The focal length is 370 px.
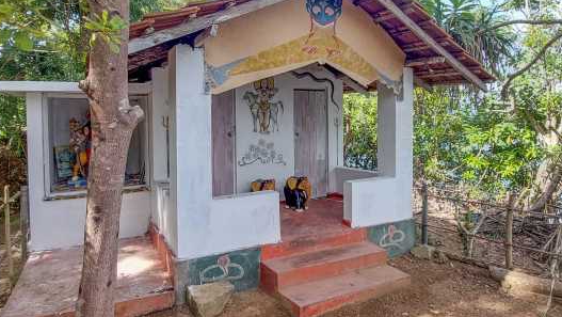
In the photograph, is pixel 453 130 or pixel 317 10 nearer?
pixel 317 10

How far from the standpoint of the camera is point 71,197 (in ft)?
18.4

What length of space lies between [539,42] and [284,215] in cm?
659

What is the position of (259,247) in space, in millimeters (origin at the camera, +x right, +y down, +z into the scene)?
(-256, 1068, 4526)

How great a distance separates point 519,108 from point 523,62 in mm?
1095

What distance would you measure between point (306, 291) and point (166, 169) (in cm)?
282

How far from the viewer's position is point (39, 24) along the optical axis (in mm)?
2003

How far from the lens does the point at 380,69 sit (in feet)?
17.4

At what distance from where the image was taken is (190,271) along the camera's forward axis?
13.6 feet

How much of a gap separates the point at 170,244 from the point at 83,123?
2.99m

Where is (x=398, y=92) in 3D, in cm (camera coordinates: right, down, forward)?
(176, -100, 547)

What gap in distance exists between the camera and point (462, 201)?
5.67 m

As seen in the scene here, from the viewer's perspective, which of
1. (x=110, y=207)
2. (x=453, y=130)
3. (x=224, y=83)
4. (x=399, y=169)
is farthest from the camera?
(x=453, y=130)

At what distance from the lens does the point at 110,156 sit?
2552 mm

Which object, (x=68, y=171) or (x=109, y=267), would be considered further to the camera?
(x=68, y=171)

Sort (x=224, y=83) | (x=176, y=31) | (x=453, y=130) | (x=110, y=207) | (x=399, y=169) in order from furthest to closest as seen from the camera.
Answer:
1. (x=453, y=130)
2. (x=399, y=169)
3. (x=224, y=83)
4. (x=176, y=31)
5. (x=110, y=207)

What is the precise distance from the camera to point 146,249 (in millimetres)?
5381

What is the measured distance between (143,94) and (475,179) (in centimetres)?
757

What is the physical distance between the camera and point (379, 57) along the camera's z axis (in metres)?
5.29

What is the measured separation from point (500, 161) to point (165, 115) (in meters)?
7.10

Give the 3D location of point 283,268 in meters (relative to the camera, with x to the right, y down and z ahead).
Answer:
(0.03, 1.28, 4.37)

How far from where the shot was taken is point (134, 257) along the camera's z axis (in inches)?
199
